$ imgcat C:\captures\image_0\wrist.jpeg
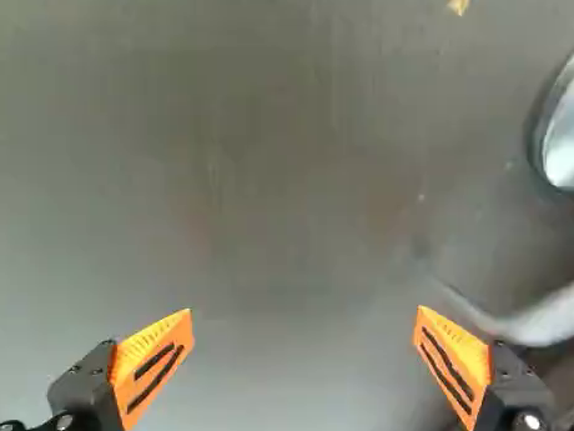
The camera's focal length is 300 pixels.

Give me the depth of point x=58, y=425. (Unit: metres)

0.095

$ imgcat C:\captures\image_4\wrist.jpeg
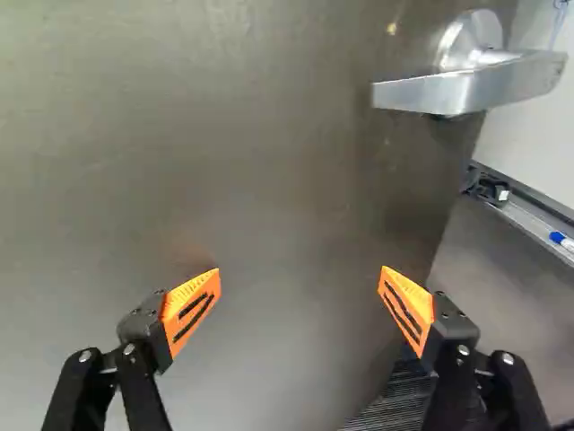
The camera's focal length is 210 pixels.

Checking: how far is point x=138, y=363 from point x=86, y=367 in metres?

0.023

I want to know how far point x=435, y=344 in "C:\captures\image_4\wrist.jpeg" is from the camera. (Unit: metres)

0.111

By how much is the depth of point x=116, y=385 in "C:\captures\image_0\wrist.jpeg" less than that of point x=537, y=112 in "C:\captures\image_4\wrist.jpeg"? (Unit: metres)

0.372

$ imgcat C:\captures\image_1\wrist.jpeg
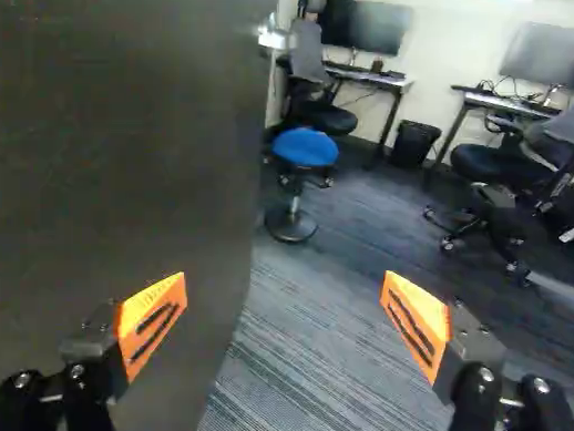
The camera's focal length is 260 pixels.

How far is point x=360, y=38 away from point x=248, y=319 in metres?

2.621

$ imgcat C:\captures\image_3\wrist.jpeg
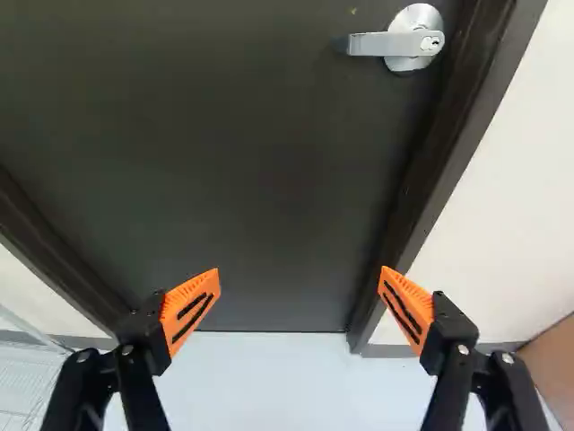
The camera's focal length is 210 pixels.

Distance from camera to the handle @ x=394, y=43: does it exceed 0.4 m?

no

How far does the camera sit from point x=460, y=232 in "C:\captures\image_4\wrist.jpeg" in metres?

0.946

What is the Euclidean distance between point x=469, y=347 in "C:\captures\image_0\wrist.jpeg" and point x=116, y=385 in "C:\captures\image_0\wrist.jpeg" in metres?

0.154

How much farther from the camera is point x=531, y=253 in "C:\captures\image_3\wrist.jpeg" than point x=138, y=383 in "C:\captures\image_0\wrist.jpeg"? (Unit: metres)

0.444

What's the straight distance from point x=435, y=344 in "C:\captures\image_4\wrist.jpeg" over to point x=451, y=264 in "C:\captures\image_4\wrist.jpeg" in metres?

1.119

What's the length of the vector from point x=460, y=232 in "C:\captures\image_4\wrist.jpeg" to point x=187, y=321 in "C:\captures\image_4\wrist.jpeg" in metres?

1.142

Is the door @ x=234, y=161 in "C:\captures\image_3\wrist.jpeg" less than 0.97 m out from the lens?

yes

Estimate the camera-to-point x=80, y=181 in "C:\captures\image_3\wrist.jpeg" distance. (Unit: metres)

0.503

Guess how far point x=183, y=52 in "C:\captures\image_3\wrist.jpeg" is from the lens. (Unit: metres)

0.344

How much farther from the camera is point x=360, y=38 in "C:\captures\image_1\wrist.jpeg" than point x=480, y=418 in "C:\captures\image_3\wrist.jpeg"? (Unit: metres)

1.716

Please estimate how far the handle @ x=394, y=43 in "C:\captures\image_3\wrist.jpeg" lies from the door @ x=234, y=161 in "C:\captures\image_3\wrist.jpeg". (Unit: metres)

0.343

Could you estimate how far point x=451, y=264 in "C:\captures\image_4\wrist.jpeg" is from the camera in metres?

1.002

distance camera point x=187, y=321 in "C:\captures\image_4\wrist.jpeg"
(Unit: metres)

0.142

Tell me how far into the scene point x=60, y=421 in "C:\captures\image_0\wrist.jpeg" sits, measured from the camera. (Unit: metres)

0.096

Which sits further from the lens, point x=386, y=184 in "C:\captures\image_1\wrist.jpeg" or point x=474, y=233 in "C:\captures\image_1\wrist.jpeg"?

point x=386, y=184 in "C:\captures\image_1\wrist.jpeg"

